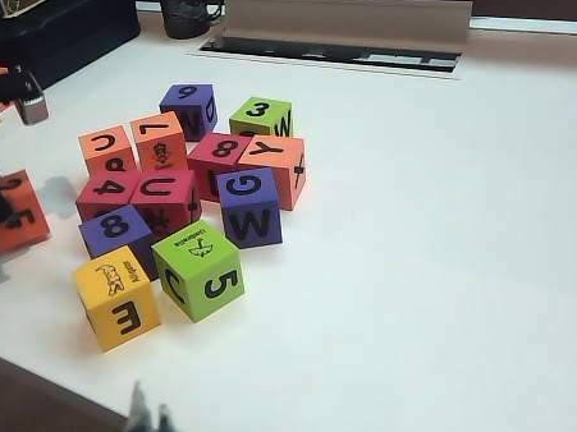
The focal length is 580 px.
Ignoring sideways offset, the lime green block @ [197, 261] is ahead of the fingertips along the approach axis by 29.1 centimeters.
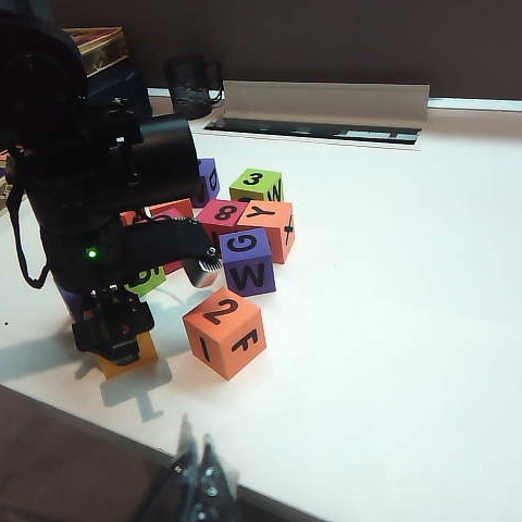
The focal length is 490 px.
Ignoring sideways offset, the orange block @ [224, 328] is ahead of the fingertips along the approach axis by 26.3 centimeters.
